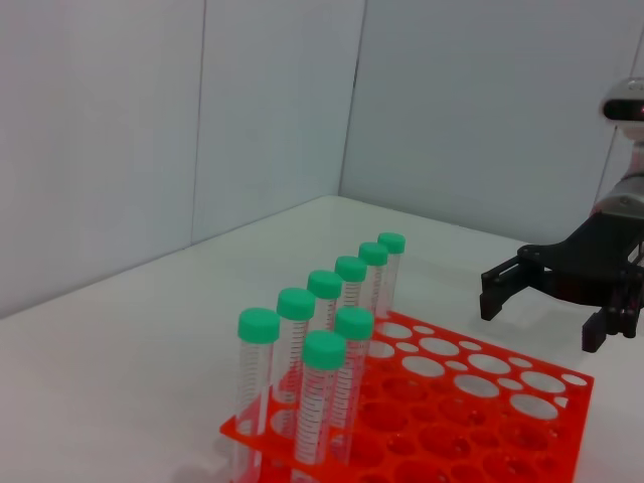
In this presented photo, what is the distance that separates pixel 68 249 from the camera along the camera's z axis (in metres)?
0.558

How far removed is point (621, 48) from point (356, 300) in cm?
62.0

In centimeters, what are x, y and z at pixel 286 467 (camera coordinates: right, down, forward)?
(-1.6, 12.2, 33.5)

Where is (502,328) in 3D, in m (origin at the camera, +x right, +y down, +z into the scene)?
(0.186, 0.084, 0.612)

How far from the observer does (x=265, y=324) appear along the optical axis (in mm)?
296

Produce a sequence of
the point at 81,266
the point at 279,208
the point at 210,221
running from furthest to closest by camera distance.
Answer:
the point at 279,208 > the point at 210,221 > the point at 81,266

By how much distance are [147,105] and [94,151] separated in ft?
0.246

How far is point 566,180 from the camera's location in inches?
34.33

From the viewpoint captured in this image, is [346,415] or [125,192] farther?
[125,192]

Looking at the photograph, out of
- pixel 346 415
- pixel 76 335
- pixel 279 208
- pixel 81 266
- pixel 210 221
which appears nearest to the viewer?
pixel 346 415

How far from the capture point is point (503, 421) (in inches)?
14.24

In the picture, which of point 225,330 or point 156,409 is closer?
point 156,409

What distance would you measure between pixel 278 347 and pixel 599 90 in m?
0.684

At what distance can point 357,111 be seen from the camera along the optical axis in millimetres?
978

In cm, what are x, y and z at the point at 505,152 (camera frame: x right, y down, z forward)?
(27.7, -13.4, 89.7)

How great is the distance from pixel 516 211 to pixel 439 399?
0.601m

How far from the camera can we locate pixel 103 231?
58.8 cm

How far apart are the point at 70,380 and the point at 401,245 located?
25.7cm

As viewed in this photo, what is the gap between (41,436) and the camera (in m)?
0.379

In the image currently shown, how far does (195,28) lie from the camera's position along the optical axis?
2.036 feet

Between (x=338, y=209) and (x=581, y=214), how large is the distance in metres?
0.346

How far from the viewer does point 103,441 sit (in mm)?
382

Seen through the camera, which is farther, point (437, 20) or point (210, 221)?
point (437, 20)
